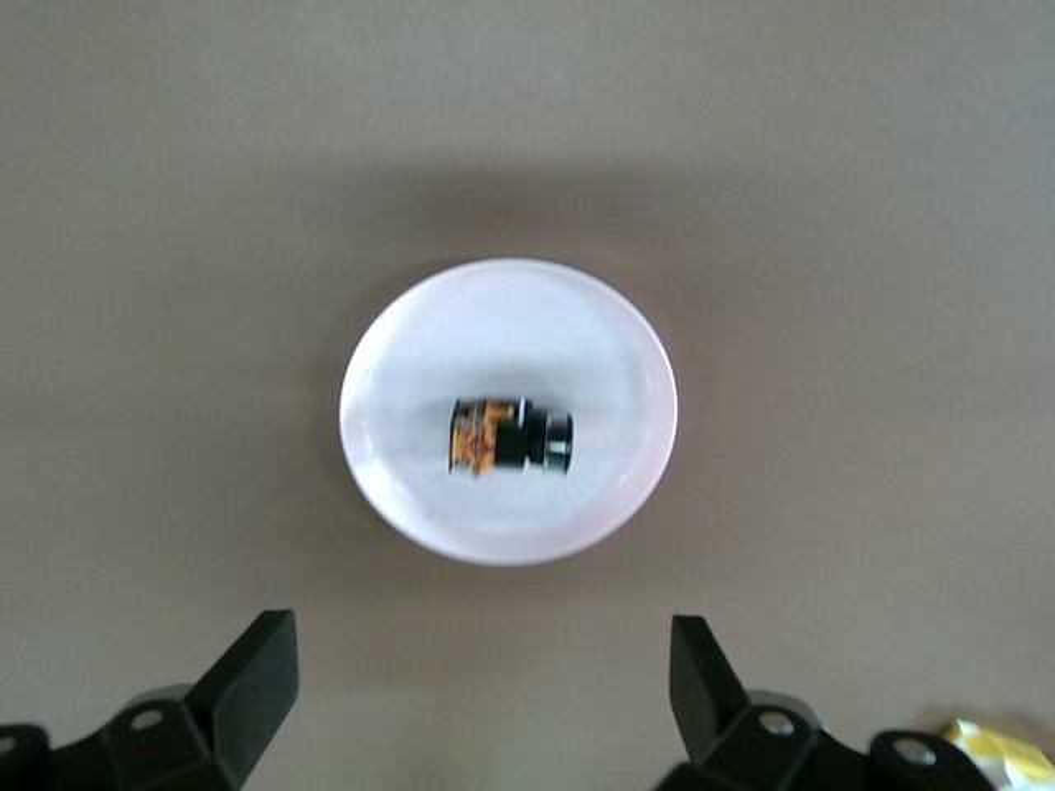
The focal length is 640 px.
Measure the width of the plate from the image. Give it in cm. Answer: 18.5
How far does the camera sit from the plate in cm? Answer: 34.5
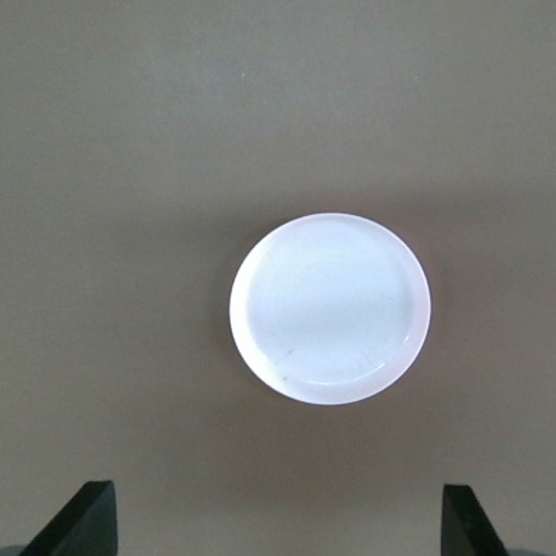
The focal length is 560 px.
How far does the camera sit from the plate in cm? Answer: 52.6
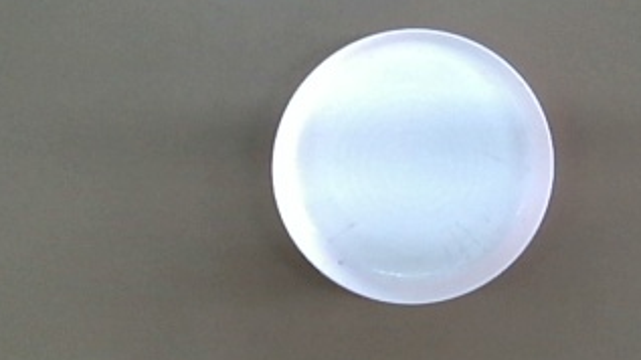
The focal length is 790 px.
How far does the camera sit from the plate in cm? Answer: 53.0
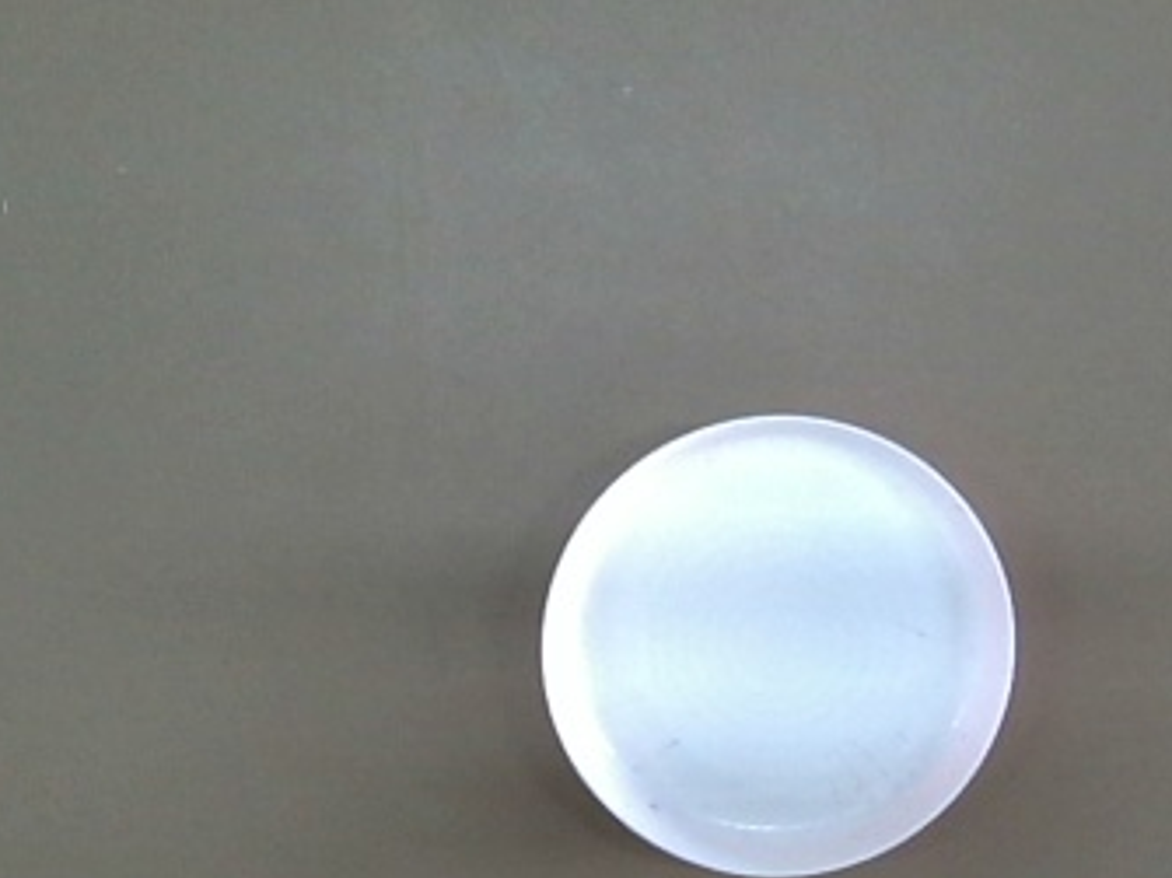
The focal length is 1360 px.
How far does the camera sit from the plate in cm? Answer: 54.4
